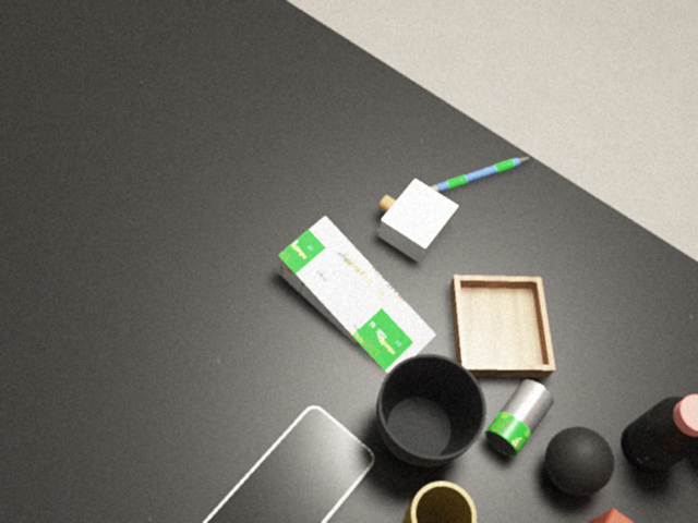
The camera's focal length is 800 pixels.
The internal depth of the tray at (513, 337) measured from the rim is 0.016 metres.
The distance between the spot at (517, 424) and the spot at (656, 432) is 0.111 metres.
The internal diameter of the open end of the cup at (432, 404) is 0.084 metres.
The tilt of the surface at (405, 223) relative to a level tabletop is 0°.
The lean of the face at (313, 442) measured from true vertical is 90°.
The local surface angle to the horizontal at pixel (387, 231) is 89°.
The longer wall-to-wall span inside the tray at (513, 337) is 0.085 metres.
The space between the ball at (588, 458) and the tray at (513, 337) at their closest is 0.057 metres.
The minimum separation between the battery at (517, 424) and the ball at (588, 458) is 0.016 metres.
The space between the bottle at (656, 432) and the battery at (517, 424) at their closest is 0.069 metres.
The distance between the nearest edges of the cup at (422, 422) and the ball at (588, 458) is 0.065 metres.
